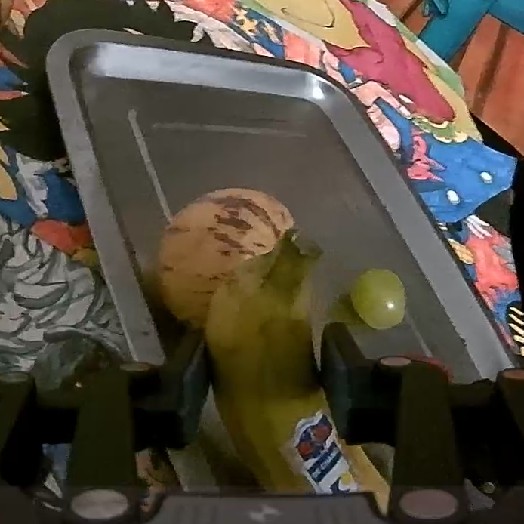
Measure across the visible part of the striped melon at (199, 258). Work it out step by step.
True size ~ 4.9 cm
Endpoints: (161, 301), (260, 191)
Apparent size = sqrt((260 - 161)**2 + (301 - 191)**2) = 148 px
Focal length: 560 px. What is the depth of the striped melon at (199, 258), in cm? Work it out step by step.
Depth = focal length * true size / apparent size = 560 * 4.9 / 148 = 18.5 cm
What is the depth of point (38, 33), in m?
0.259
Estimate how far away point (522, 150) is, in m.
0.903
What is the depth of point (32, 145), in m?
0.212
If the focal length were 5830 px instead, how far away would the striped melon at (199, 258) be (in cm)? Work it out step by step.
Depth = focal length * true size / apparent size = 5830 * 4.9 / 148 = 193.0 cm
